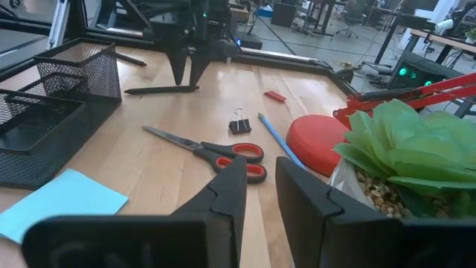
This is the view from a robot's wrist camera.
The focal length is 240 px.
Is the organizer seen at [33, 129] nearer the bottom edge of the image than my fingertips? no
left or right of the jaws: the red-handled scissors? left
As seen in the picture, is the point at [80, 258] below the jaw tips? yes
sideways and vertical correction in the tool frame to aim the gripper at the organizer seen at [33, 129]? left 277 mm, down 49 mm
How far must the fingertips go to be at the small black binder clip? around 287 mm
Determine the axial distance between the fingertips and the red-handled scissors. around 202 mm
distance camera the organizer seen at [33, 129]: around 307 mm
